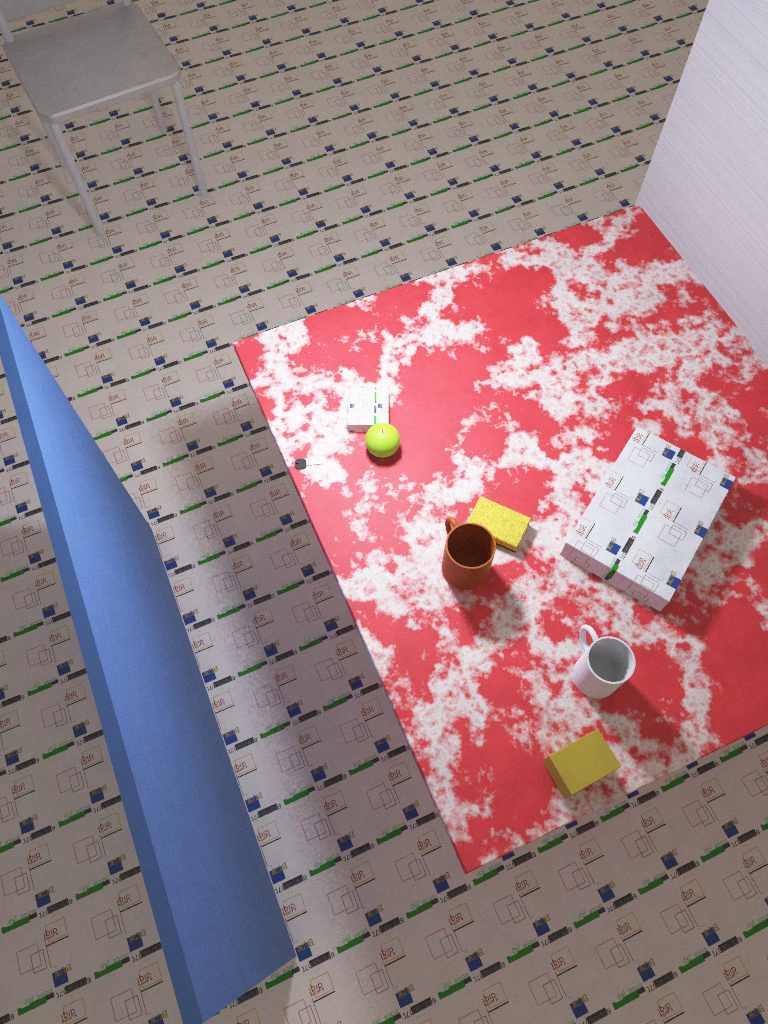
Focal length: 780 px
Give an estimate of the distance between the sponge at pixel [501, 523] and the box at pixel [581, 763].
approximately 0.44 meters
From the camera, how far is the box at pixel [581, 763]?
approximately 1.21 meters
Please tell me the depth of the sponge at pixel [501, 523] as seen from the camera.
approximately 1.42 meters
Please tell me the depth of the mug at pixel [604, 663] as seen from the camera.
approximately 1.33 meters
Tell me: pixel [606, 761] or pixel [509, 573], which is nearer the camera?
pixel [606, 761]
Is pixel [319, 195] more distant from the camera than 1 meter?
yep
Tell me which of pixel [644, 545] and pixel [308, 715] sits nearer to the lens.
pixel [644, 545]
